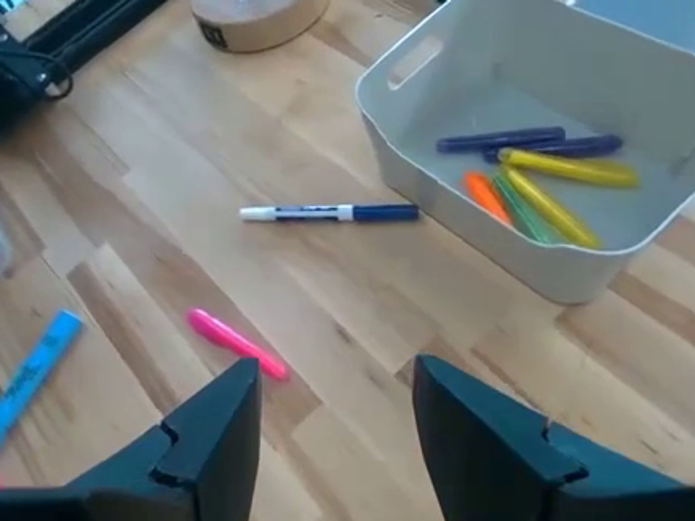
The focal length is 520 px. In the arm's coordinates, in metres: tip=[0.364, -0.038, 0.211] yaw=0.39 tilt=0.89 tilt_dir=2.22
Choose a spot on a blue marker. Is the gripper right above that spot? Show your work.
Blue marker: at (66, 326)
Spot straight below the gripper: (429, 494)
Error right in the picture ≈ -0.253 m
Error up in the picture ≈ 0.123 m
Picture right, in the arm's axes = (cos(yaw), sin(yaw)) = (cos(0.39), sin(0.39)) = (0.925, 0.380)
Picture up, in the arm's axes = (-sin(yaw), cos(yaw)) = (-0.380, 0.925)
Move = error right * picture right + error up * picture up = -0.253 * (0.925, 0.380) + 0.123 * (-0.380, 0.925) = (-0.281, 0.018) m
New position = tip + move = (0.364, -0.038) + (-0.281, 0.018) = (0.083, -0.020) m
Length of the move = sqrt((-0.281)^2 + 0.018^2) = 0.282 m
Lined up (within 0.02 m)? 0.282 >= 0.02, so no
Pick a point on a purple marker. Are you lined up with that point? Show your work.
Purple marker: at (510, 138)
Spot straight below the gripper: (429, 494)
Error right in the picture ≈ 0.086 m
Error up in the picture ≈ 0.235 m
Picture right, in the arm's axes = (cos(yaw), sin(yaw)) = (cos(0.39), sin(0.39)) = (0.925, 0.380)
Picture up, in the arm's axes = (-sin(yaw), cos(yaw)) = (-0.380, 0.925)
Move = error right * picture right + error up * picture up = 0.086 * (0.925, 0.380) + 0.235 * (-0.380, 0.925) = (-0.010, 0.250) m
New position = tip + move = (0.364, -0.038) + (-0.010, 0.250) = (0.354, 0.212) m
Length of the move = sqrt((-0.010)^2 + 0.250^2) = 0.250 m
Lined up (within 0.02 m)? 0.250 >= 0.02, so no
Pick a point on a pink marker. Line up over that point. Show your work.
Pink marker: at (211, 328)
Spot straight below the gripper: (429, 494)
Error right in the picture ≈ -0.136 m
Error up in the picture ≈ 0.112 m
Picture right, in the arm's axes = (cos(yaw), sin(yaw)) = (cos(0.39), sin(0.39)) = (0.925, 0.380)
Picture up, in the arm's axes = (-sin(yaw), cos(yaw)) = (-0.380, 0.925)
Move = error right * picture right + error up * picture up = -0.136 * (0.925, 0.380) + 0.112 * (-0.380, 0.925) = (-0.168, 0.052) m
New position = tip + move = (0.364, -0.038) + (-0.168, 0.052) = (0.196, 0.014) m
Length of the move = sqrt((-0.168)^2 + 0.052^2) = 0.176 m
Lined up already (within 0.02 m)? 0.176 >= 0.02, so no
